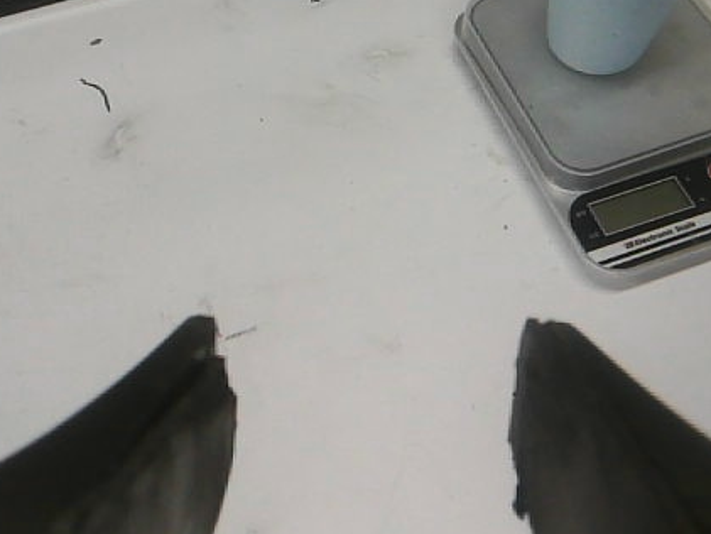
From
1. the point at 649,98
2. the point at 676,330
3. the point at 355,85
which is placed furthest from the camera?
the point at 355,85

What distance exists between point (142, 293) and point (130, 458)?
37.6 centimetres

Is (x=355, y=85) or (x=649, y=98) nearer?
(x=649, y=98)

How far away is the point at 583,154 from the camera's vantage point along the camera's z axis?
1.444 ft

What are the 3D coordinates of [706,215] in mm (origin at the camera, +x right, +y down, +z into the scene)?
(187, -27, 437)

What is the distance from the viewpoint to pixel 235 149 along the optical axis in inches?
19.43

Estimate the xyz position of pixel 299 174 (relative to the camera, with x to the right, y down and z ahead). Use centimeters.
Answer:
(-3.3, -5.4, 48.3)

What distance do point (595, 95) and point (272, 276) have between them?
0.678 feet

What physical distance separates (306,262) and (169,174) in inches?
4.01

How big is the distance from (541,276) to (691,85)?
5.57 inches

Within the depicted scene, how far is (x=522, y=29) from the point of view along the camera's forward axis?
1.585 feet

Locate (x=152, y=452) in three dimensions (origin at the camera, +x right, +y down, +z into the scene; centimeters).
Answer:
(-2.1, 1.9, 9.0)

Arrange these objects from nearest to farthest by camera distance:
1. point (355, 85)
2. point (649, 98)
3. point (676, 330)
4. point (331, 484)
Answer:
1. point (331, 484)
2. point (676, 330)
3. point (649, 98)
4. point (355, 85)

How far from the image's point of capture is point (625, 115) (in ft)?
1.48

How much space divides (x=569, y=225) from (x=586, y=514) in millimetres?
355

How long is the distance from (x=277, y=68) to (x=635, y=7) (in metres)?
0.23

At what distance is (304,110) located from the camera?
50.6 cm

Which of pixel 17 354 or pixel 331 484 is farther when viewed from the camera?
pixel 17 354

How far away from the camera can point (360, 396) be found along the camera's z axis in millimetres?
418

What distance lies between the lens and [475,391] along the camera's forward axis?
417mm

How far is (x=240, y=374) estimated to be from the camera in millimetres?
426

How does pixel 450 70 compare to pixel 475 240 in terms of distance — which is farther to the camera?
pixel 450 70

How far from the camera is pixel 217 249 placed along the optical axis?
46.1 centimetres
